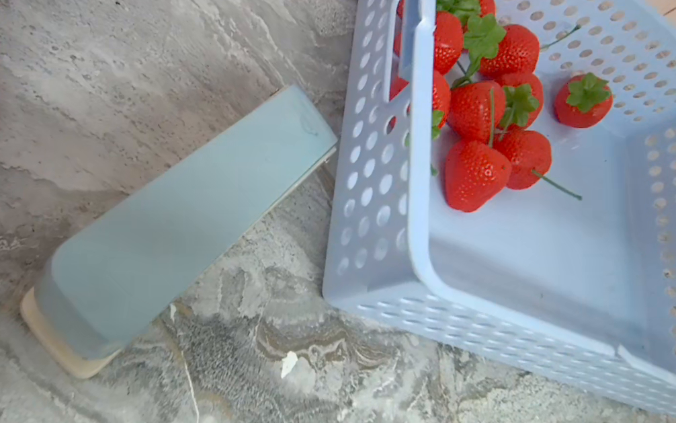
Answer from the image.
The estimated distance from the surface at (21,364) to the surface at (425,9) is twenty-one centimetres.
The estimated distance from the surface at (363,107) to the surface at (626,331) is twenty-eight centimetres.
The estimated distance from the surface at (315,191) to the surface at (502,15) is twenty-one centimetres.
The surface at (315,191) has a depth from the camera of twenty-five centimetres.
The distance from the camera to the surface at (502,15) comes out to thirty-six centimetres.
Comparing the surface at (21,364) with the surface at (425,9), the nearer to the camera is the surface at (21,364).
The surface at (626,331) is at a depth of thirty-nine centimetres.
